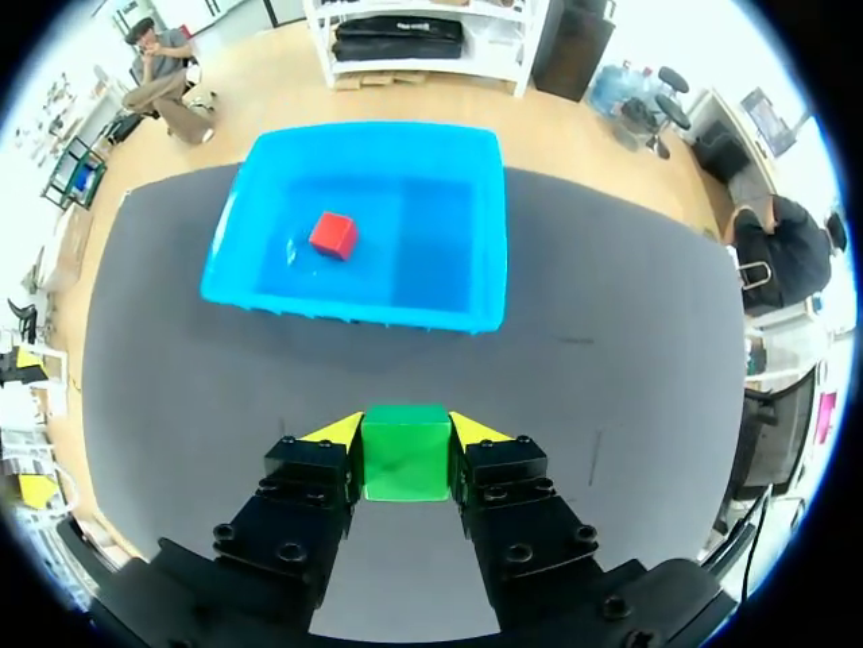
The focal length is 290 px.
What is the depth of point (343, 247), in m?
0.230
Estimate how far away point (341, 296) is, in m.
0.246
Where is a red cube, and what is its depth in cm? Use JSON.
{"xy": [332, 234], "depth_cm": 22.5}
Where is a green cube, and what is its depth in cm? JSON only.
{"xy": [406, 454], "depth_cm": 9.7}
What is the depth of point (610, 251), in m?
0.254
